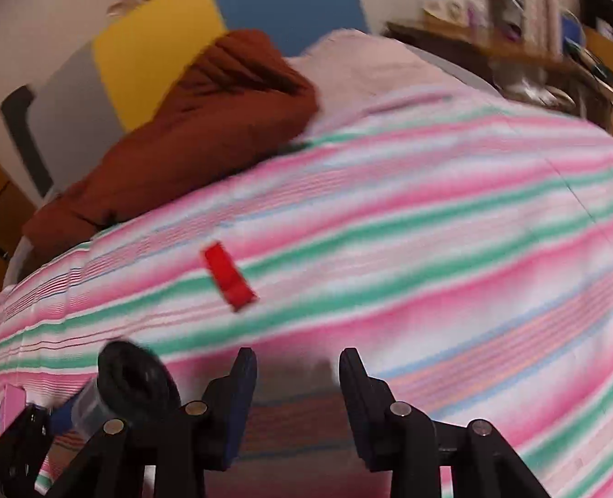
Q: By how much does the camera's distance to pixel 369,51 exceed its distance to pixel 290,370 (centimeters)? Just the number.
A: 26
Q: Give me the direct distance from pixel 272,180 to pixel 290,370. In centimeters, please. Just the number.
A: 17
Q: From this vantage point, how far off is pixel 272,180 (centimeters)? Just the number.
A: 26
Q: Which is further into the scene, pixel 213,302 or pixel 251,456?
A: pixel 213,302
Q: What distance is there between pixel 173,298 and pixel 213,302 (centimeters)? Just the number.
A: 4
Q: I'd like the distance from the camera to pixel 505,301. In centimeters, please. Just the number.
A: 14
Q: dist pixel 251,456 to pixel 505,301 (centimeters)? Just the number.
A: 18
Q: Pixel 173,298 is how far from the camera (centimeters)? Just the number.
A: 20
